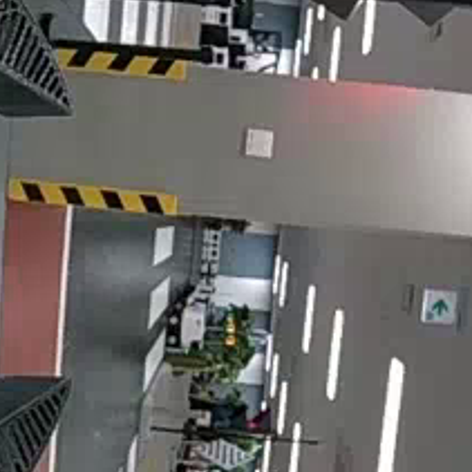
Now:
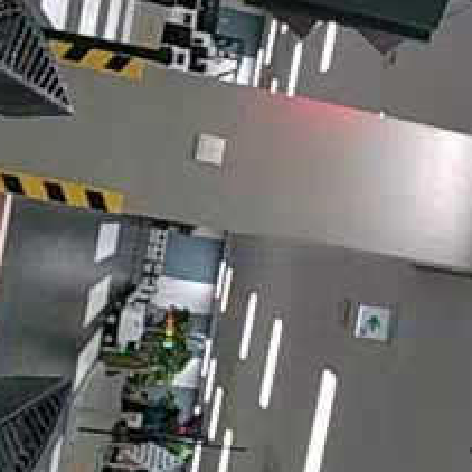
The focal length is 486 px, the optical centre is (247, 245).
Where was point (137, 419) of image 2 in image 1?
[206, 417]
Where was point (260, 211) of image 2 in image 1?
[314, 201]
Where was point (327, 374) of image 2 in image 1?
[395, 363]
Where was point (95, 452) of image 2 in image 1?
[168, 451]
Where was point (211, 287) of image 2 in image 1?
[268, 283]
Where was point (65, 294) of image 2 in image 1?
[128, 298]
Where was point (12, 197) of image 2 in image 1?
[72, 209]
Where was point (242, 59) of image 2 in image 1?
[281, 51]
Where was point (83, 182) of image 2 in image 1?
[138, 188]
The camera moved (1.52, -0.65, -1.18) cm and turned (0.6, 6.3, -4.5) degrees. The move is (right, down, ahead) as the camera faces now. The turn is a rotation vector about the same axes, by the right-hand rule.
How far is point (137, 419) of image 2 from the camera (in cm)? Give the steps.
In image 1: (206, 417)
Lens distortion: small
With the camera's turn undone = (206, 417) rotated by (-0.6, -6.3, 4.5) degrees = (137, 420)
Shift in y = 420 - 419 = 1 px, too small to triangulate
Depth by eye: about 767.7 cm
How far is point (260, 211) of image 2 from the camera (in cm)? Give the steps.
In image 1: (314, 201)
Lens distortion: small
With the camera's turn undone = (314, 201) rotated by (-0.6, -6.3, 4.5) degrees = (263, 210)
Shift in x = 263 - 260 = 3 px, too small to triangulate
Depth by eye: about 230.5 cm
